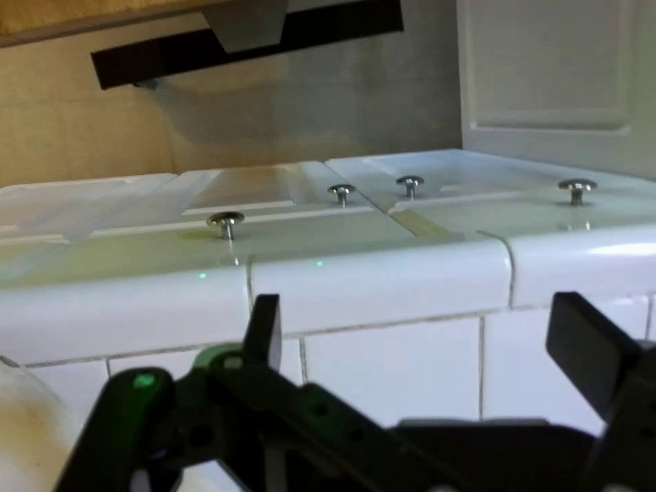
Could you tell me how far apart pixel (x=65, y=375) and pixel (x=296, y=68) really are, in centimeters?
98.8 centimeters
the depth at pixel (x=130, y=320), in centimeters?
28.0 centimeters
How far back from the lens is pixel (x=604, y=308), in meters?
0.315 meters
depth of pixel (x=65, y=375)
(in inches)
11.1 inches
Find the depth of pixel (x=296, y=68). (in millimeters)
1144 millimeters
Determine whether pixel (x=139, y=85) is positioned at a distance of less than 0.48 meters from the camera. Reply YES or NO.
NO
